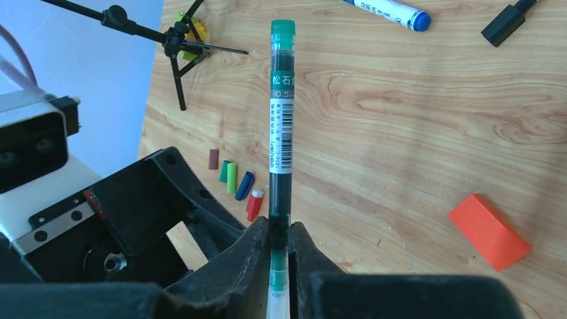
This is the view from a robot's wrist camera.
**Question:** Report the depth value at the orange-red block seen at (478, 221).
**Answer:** That's 23.0 cm.

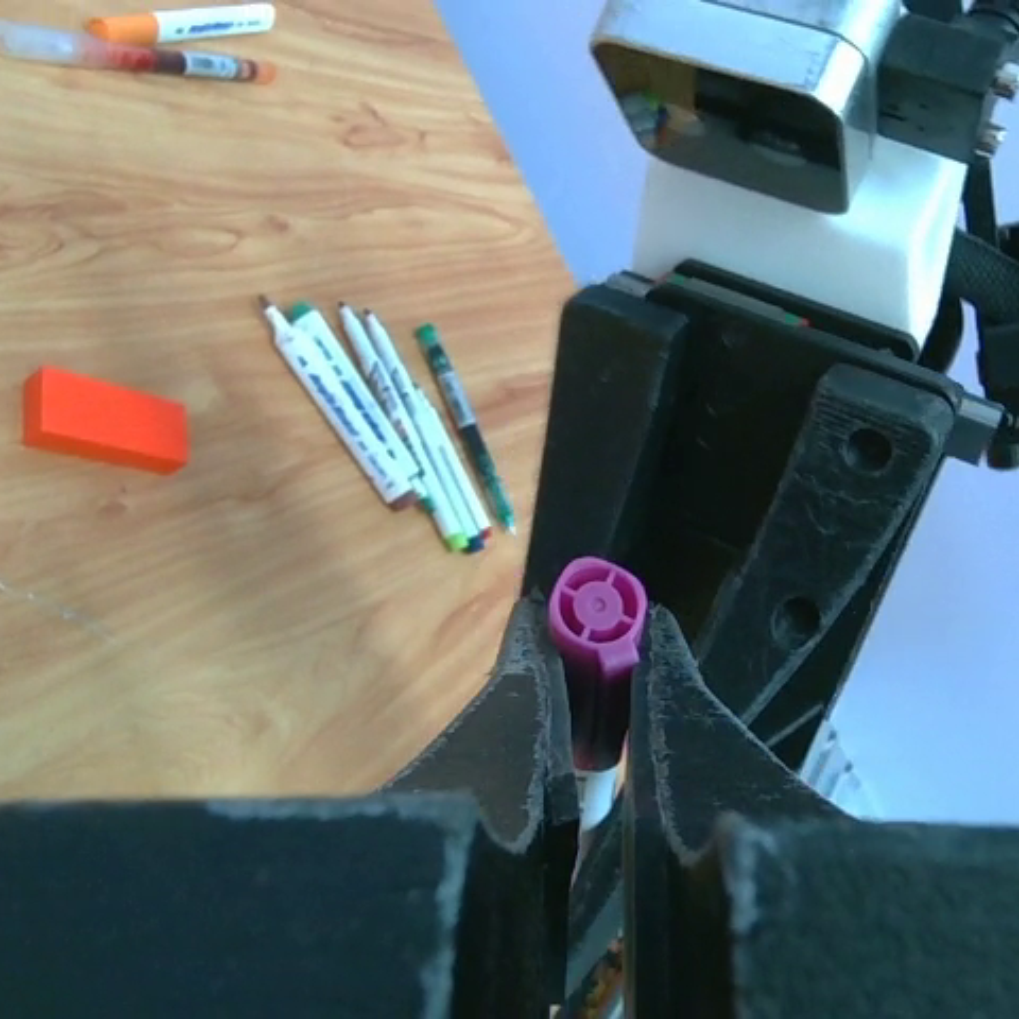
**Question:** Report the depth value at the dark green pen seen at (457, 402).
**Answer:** That's 48.1 cm.

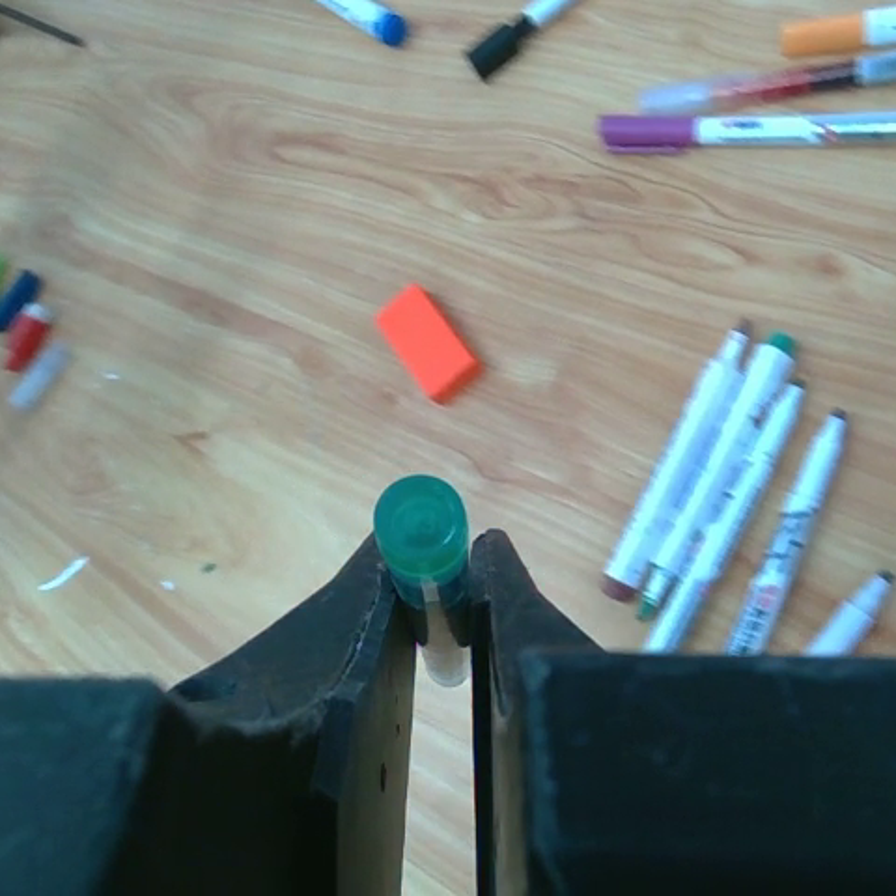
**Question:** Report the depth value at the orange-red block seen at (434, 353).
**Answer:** That's 33.3 cm.

